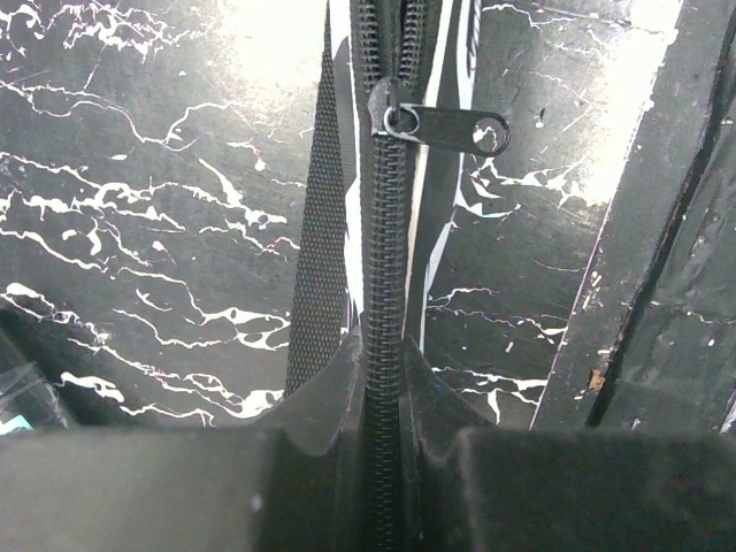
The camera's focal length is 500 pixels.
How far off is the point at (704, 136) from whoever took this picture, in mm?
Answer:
I'd estimate 243 millimetres.
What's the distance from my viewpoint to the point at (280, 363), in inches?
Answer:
About 12.9 inches.
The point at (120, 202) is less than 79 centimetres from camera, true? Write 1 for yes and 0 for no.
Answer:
1
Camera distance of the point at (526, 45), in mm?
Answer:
Depth: 249 millimetres.
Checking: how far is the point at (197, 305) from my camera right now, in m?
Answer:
That's 0.333 metres.
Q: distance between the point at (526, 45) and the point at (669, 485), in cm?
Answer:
26.2 centimetres
